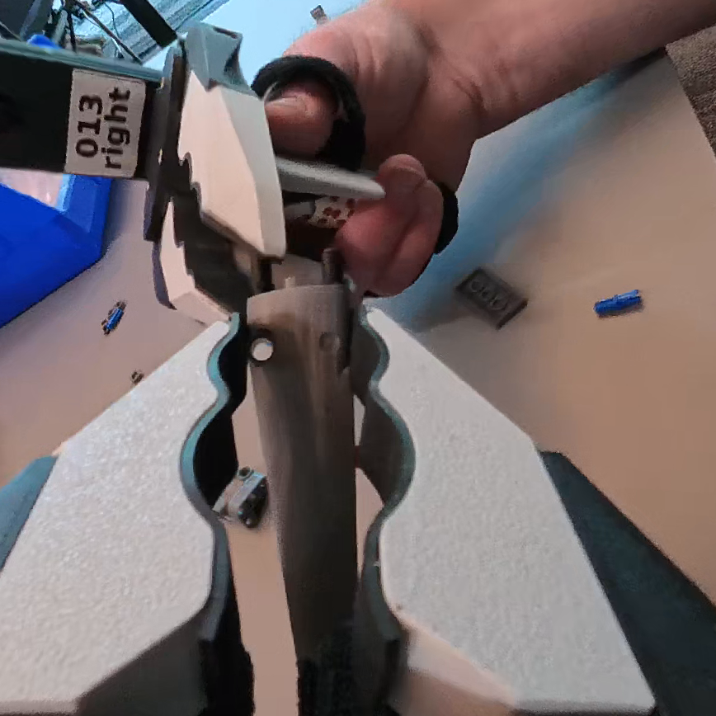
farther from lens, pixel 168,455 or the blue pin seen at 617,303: The blue pin seen at 617,303
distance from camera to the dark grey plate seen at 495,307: 0.29 m
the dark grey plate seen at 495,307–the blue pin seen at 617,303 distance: 0.05 m
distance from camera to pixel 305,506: 0.14 m
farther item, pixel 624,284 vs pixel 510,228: Pixel 510,228
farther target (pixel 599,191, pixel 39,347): Pixel 39,347
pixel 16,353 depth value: 0.52 m
